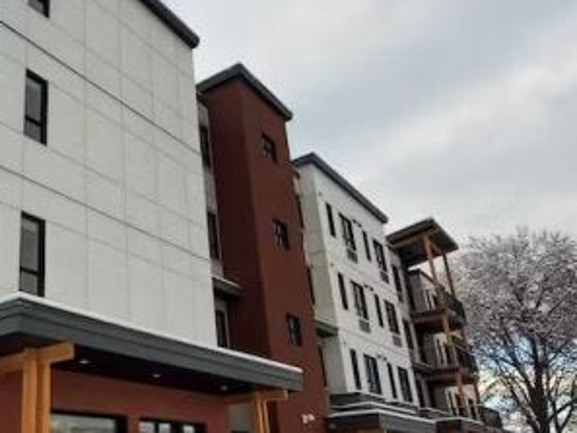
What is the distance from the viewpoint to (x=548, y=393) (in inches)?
1809

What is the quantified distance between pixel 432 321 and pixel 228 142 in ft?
66.1

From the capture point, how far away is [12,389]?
34.1 ft

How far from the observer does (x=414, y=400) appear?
1404 inches

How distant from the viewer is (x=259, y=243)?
911 inches

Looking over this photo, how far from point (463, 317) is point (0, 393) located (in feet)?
124

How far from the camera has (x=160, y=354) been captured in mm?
11916

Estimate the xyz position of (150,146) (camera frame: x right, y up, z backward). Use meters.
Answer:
(-3.64, 1.87, -17.42)

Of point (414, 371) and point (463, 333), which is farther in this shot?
point (463, 333)

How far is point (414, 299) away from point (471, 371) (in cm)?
657

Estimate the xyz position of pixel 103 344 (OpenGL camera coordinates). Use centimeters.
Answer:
(-298, -210, -1048)

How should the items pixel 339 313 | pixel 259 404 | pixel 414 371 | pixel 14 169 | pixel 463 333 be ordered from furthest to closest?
pixel 463 333, pixel 414 371, pixel 339 313, pixel 259 404, pixel 14 169

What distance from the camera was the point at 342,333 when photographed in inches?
1147

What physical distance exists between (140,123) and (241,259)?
7334 millimetres

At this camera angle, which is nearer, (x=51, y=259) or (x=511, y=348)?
(x=51, y=259)

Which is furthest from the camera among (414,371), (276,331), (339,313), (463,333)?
(463,333)

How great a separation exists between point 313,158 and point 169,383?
60.1 ft

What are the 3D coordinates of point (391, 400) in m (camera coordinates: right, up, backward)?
(4.38, -8.36, -32.08)

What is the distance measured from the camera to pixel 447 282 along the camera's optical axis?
46877mm

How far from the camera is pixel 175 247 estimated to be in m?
17.1

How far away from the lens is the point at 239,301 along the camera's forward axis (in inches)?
894

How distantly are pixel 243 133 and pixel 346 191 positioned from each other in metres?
11.0
